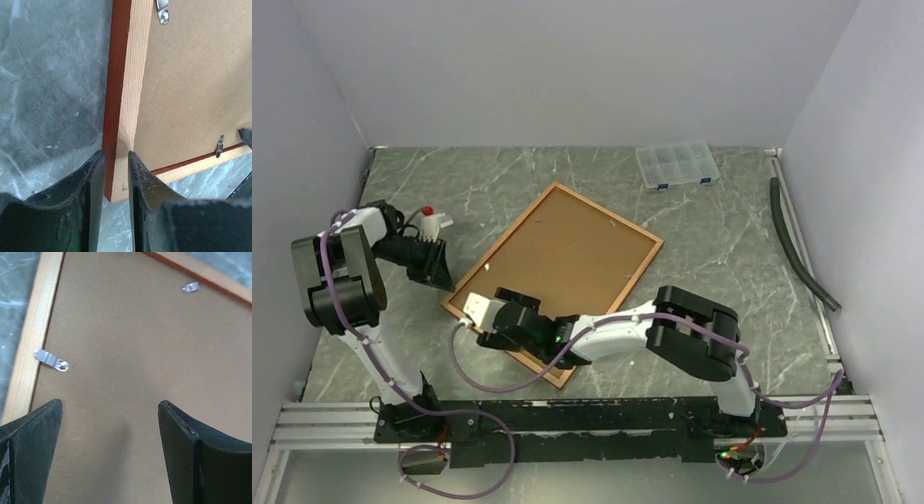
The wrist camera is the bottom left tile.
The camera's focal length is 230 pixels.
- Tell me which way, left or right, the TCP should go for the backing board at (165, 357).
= right
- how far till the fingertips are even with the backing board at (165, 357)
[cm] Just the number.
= 5.9
